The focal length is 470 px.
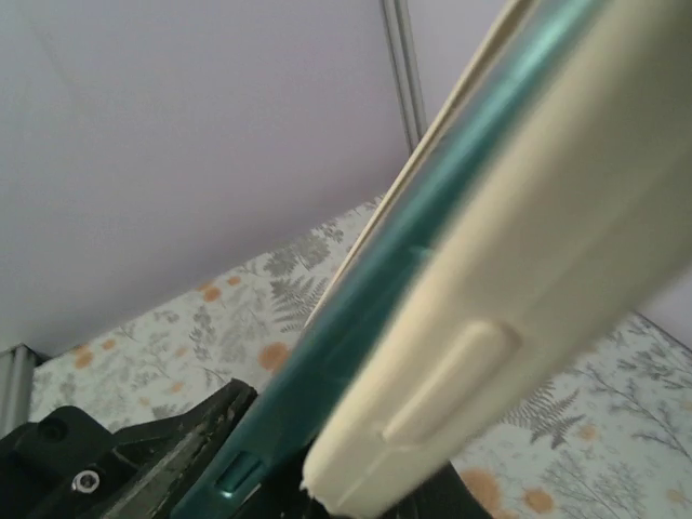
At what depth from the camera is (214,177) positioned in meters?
0.714

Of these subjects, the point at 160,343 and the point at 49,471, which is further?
the point at 160,343

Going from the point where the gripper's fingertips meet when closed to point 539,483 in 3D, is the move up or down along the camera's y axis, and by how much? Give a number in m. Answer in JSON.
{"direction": "down", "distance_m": 0.166}

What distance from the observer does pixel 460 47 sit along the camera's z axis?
0.591 m

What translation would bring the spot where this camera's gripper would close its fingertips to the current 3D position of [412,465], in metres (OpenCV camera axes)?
(0.005, -0.007, -0.034)

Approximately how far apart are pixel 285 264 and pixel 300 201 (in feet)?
0.438

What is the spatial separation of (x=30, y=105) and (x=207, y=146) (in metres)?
0.215

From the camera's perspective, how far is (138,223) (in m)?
0.705

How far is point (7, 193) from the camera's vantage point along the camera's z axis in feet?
2.002

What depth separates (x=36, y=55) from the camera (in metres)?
0.544

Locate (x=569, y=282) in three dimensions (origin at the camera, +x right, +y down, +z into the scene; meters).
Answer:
(0.022, 0.002, 0.045)

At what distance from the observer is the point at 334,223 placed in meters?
0.763

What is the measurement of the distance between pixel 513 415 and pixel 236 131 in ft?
1.736

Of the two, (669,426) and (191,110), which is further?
(191,110)

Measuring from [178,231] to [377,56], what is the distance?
41.2cm

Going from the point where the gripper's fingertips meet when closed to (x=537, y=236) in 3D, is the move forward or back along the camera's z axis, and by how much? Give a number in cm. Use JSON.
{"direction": "back", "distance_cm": 5.1}

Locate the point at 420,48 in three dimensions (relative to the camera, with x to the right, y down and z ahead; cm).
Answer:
(11.0, -31.3, 68.6)

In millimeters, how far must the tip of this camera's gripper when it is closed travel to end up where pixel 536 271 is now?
62

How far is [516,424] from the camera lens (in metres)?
0.452

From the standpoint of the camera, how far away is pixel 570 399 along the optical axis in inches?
17.92

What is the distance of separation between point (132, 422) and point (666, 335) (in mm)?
623

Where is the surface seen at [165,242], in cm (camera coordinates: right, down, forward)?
(-28.5, -2.7, 74.1)

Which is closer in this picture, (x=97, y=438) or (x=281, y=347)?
(x=97, y=438)

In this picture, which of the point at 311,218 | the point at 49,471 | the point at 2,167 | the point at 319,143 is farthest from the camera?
the point at 311,218

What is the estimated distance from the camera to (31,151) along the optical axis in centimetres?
59.6

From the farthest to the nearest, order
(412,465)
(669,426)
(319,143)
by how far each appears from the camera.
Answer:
(319,143), (669,426), (412,465)

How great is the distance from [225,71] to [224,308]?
0.331 meters
